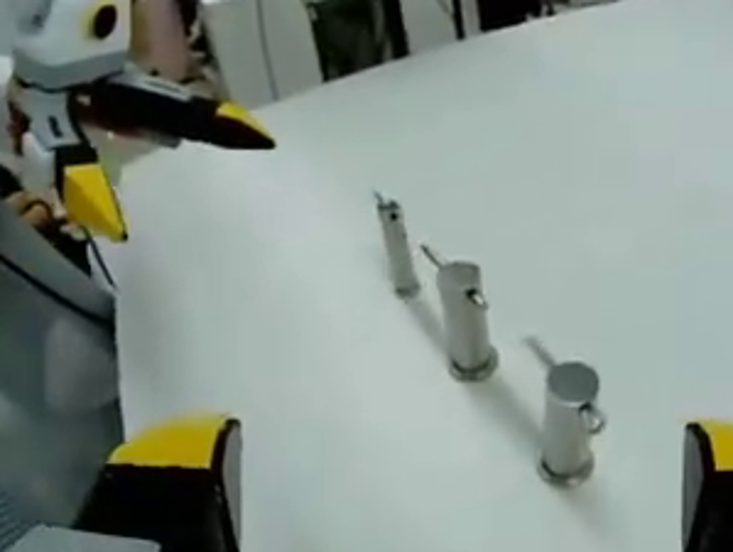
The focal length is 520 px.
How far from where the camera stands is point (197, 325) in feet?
1.118

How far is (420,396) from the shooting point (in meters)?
0.261

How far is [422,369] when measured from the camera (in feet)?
0.901

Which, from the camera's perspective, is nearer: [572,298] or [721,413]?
[721,413]

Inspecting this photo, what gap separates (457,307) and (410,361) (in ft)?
0.198

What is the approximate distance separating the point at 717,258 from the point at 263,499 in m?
0.293

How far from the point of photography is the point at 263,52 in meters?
2.050

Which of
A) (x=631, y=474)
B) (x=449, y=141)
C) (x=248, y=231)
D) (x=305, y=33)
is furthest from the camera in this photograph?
(x=305, y=33)

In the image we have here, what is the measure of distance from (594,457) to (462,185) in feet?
0.815

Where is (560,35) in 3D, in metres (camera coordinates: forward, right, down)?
(0.644, 0.270, -0.337)

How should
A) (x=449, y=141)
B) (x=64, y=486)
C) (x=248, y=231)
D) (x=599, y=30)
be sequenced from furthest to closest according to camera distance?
(x=599, y=30), (x=449, y=141), (x=248, y=231), (x=64, y=486)

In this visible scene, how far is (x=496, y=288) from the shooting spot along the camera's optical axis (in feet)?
1.008

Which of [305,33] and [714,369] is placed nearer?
[714,369]

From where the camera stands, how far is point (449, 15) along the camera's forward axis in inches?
77.76

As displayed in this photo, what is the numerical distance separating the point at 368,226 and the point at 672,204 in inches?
8.81

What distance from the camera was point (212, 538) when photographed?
112 millimetres

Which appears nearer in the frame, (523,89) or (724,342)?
(724,342)

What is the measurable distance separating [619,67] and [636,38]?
0.408 feet

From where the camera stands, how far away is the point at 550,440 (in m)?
0.197

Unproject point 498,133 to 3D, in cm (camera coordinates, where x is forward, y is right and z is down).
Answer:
(45.3, 12.0, -12.9)

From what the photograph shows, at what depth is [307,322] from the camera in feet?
1.056

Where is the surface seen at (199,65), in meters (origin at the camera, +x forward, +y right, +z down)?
(3.465, -1.260, -1.486)

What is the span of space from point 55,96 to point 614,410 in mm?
355
